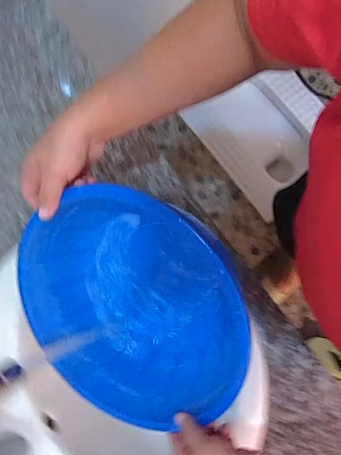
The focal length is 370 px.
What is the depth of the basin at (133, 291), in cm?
50.3
